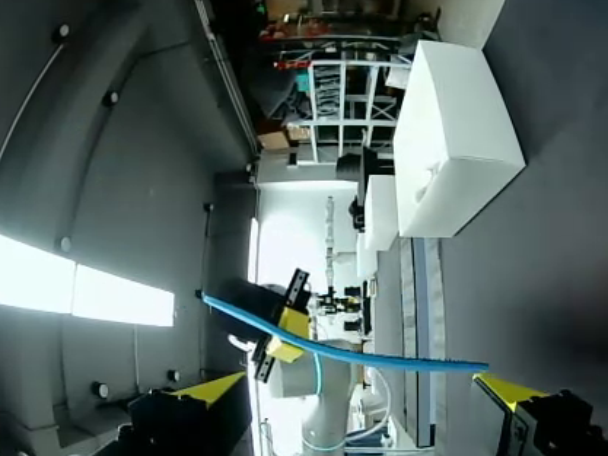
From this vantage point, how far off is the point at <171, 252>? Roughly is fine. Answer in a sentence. From where the picture was taken, the point at <171, 252> is about 4.02 metres away.
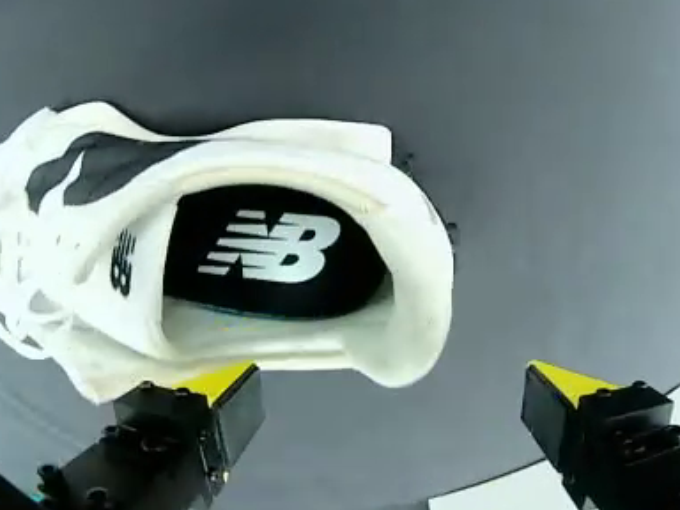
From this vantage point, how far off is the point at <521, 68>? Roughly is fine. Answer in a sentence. From where the picture was taken, the point at <521, 68> is about 0.17 metres away.
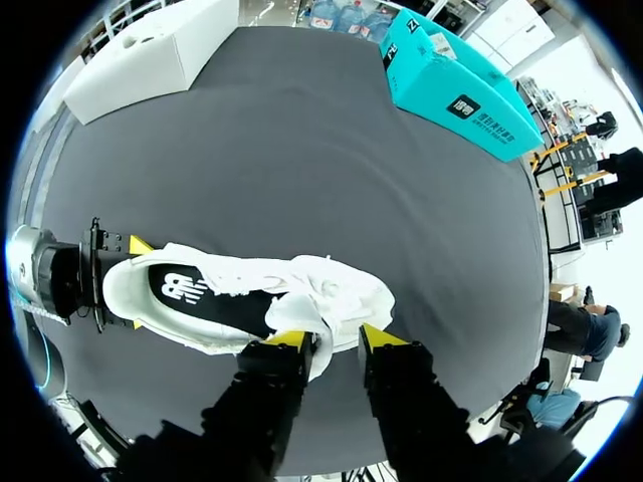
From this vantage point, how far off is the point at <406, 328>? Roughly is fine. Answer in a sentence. From where the picture was taken, the point at <406, 328> is about 0.27 metres away.
